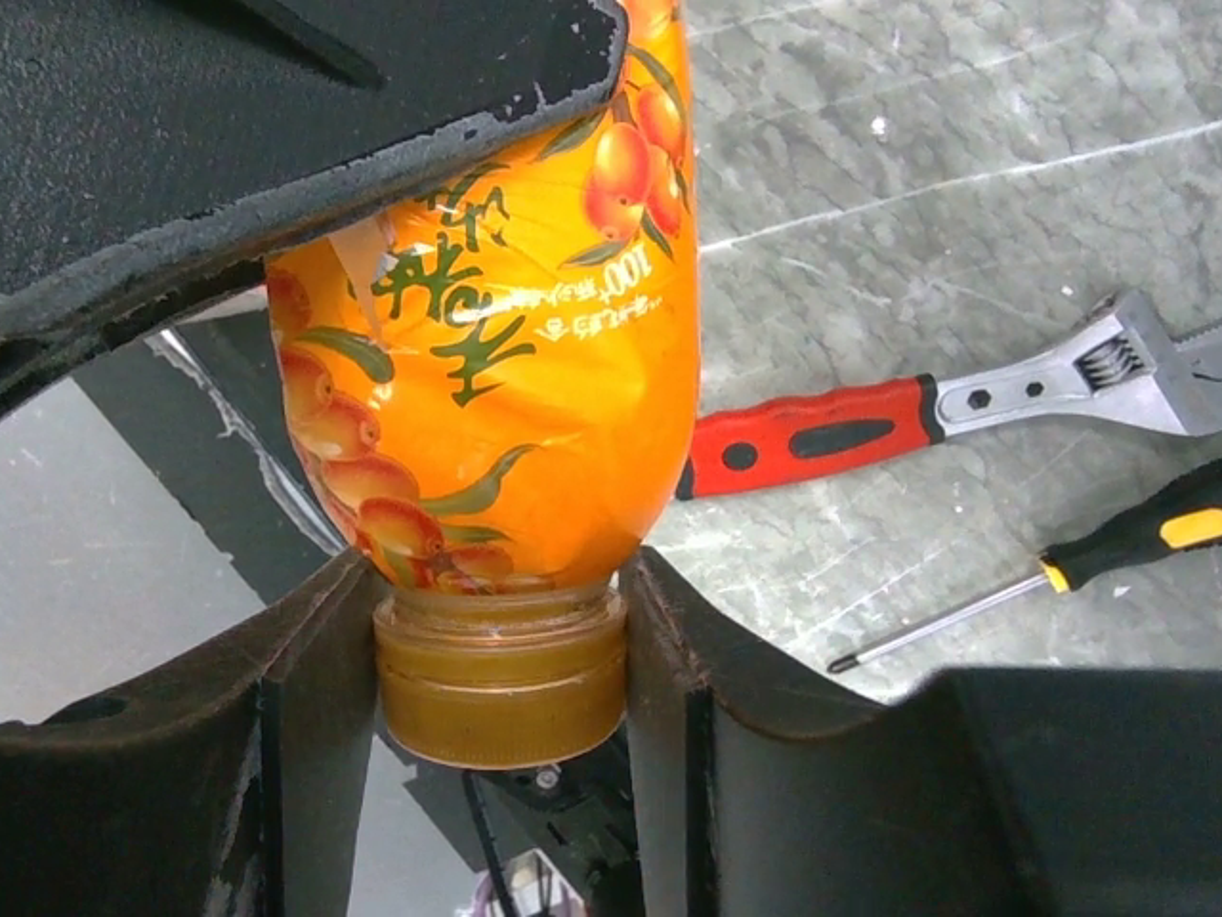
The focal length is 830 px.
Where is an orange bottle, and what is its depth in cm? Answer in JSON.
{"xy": [487, 316], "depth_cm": 10.1}
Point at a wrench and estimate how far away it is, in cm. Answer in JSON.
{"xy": [1135, 377], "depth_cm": 31.1}
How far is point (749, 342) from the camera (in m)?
0.341
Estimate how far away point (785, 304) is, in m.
0.334
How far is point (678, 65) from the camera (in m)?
0.111
